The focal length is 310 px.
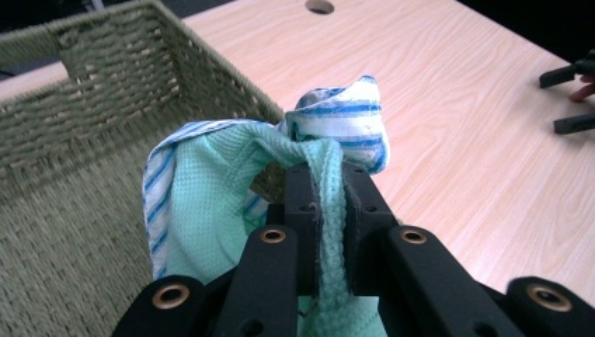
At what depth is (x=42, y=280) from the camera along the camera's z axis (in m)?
0.234

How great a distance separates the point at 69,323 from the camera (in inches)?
8.70

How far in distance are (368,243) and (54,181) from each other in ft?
1.023

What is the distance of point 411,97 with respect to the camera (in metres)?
0.408

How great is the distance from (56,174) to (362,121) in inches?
11.64

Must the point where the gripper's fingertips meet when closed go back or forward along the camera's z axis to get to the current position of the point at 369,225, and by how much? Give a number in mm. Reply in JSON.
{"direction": "back", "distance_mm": 36}

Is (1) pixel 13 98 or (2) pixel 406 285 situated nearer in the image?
(2) pixel 406 285

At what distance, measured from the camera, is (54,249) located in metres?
0.246

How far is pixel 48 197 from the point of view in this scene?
0.268 meters

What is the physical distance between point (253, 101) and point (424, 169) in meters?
0.224

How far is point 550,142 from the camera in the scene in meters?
0.398

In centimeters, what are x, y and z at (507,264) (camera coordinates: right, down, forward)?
(20.5, 9.4, 29.6)

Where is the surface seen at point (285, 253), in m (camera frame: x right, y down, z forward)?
(-0.003, 0.018, 0.065)

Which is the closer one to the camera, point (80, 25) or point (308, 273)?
point (308, 273)

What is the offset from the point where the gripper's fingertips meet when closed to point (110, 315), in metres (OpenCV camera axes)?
(-0.150, 0.103, 0.113)

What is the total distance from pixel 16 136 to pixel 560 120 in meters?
0.599

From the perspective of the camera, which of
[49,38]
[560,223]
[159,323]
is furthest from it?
[560,223]

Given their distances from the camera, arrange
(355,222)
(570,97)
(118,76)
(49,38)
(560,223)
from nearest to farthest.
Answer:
1. (355,222)
2. (49,38)
3. (118,76)
4. (560,223)
5. (570,97)

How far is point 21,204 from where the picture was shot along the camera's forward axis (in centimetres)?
26.2

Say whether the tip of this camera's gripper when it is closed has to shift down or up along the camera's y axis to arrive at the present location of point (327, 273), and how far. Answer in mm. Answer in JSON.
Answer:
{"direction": "down", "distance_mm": 22}

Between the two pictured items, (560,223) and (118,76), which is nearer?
(118,76)

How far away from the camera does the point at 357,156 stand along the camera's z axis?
13.1cm

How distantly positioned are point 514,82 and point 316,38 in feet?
1.012

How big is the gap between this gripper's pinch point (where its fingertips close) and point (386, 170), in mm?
240

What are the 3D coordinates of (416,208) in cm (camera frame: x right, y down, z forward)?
(12.3, 4.1, 31.6)

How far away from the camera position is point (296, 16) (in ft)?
1.569

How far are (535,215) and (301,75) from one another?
31.8 centimetres
